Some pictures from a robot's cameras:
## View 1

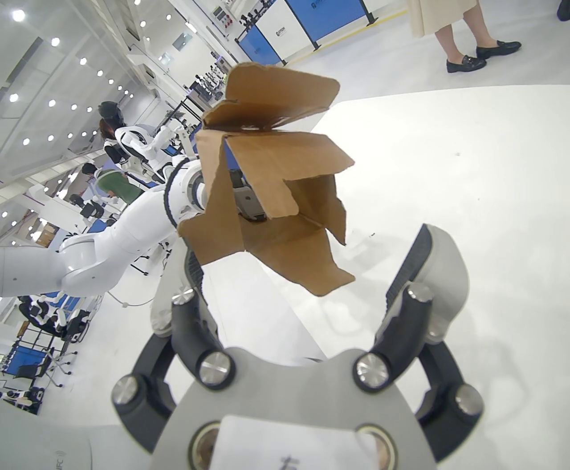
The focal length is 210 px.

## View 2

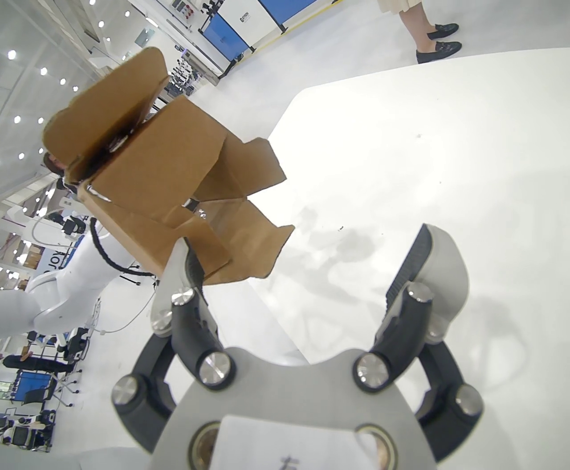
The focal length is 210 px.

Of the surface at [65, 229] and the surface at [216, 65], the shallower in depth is the surface at [65, 229].
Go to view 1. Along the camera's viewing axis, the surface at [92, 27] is 3.7 meters out.
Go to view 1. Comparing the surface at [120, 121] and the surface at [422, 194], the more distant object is the surface at [120, 121].
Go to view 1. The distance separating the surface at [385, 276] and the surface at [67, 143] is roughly 7.3 meters.
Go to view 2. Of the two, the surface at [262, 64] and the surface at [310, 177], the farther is the surface at [262, 64].
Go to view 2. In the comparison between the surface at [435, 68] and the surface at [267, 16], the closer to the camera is the surface at [435, 68].
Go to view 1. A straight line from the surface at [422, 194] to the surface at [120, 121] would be 2.7 meters long.
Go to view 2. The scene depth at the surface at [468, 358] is 0.2 meters.
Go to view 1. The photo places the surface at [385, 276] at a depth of 0.3 meters.
